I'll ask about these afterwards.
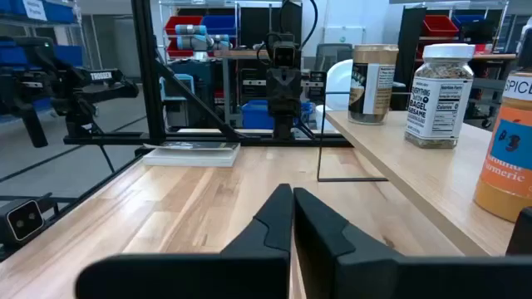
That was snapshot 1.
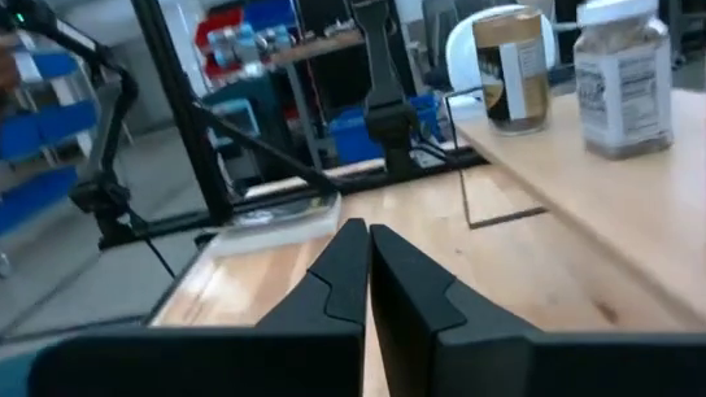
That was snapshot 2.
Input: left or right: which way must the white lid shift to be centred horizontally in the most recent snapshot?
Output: left
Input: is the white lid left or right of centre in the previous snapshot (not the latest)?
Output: right
